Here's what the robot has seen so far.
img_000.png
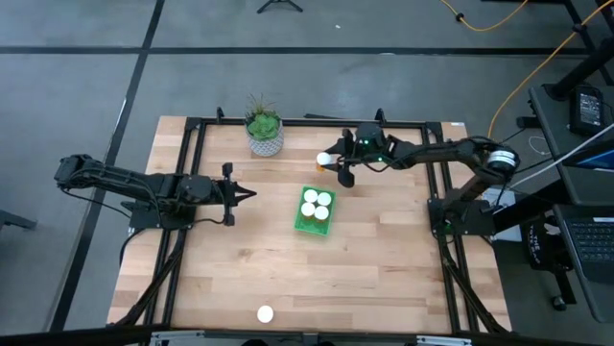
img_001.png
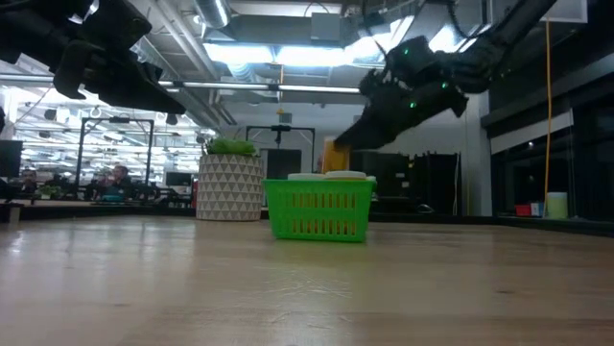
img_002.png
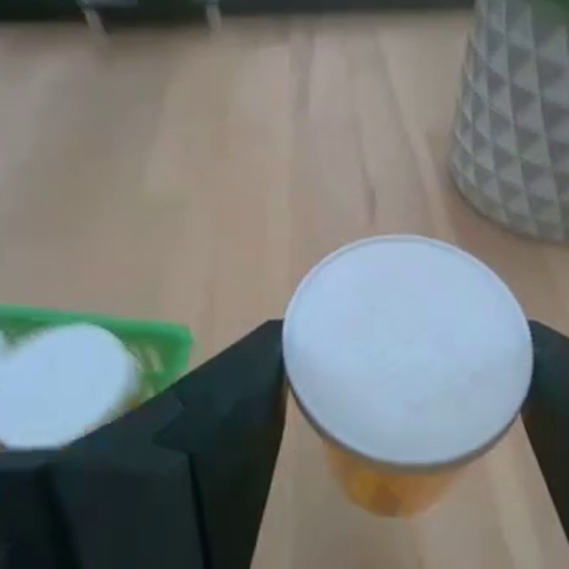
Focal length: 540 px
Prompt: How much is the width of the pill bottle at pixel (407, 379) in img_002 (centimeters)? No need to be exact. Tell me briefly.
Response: roughly 4 centimetres

